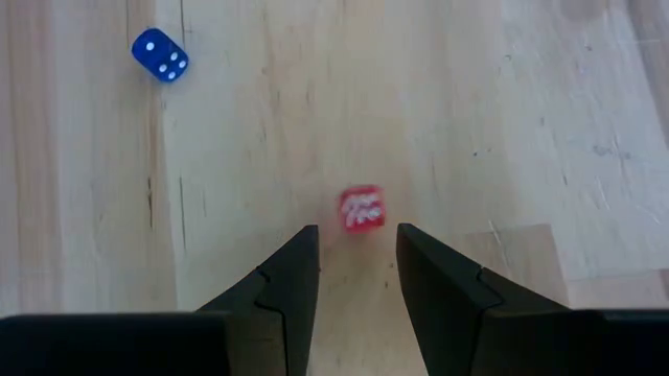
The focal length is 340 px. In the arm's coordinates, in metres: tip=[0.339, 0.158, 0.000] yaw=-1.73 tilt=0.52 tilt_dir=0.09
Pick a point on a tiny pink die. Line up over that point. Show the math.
Tiny pink die: pixel (360, 209)
Spot straight below the gripper: (368, 245)
Offset right in the image ≈ -0.003 m
Offset up in the image ≈ 0.013 m
Image right, in the arm's axes = (cos(yaw), sin(yaw)) = (cos(-1.73), sin(-1.73)) = (-0.159, -0.987)
Image up, in the arm's axes = (-sin(yaw), cos(yaw)) = (0.987, -0.159)
Move = offset right × image right + offset up × image up = -0.003 × (-0.159, -0.987) + 0.013 × (0.987, -0.159) = (0.013, 0.001) m
Goal = tip + move = (0.339, 0.158) + (0.013, 0.001) = (0.352, 0.159) m
Distance to move = √(0.013² + 0.001²) = 0.013 m
Already lined up (within 0.02 m)? 0.013 < 0.02, so yes
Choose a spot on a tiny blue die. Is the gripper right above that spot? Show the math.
Tiny blue die: pixel (160, 54)
Spot straight below the gripper: (368, 245)
Offset right in the image ≈ -0.073 m
Offset up in the image ≈ 0.067 m
Image right, in the arm's axes = (cos(yaw), sin(yaw)) = (cos(-1.73), sin(-1.73)) = (-0.159, -0.987)
Image up, in the arm's axes = (-sin(yaw), cos(yaw)) = (0.987, -0.159)
Move = offset right × image right + offset up × image up = -0.073 × (-0.159, -0.987) + 0.067 × (0.987, -0.159) = (0.078, 0.061) m
Goal = tip + move = (0.339, 0.158) + (0.078, 0.061) = (0.417, 0.219) m
Distance to move = √(0.078² + 0.061²) = 0.099 m
Lined up (within 0.02 m)? 0.099 ≥ 0.02, so no
